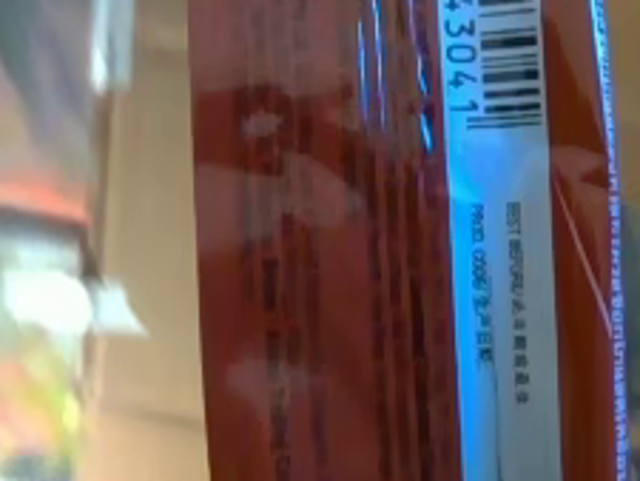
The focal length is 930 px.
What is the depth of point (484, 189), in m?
0.072
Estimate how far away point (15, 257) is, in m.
0.966
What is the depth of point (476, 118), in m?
0.073
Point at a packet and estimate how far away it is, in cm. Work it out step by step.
Position in the image: (405, 163)
Edge pixels: (200, 245), (615, 231)
Size in the image = √((615 - 200)² + (245 - 231)²) = 415 px
Physical size ≈ 3.4 cm
Distance from the camera = focal length · physical size / size in the image = 930 · 3.4 / 415 = 7.6 cm
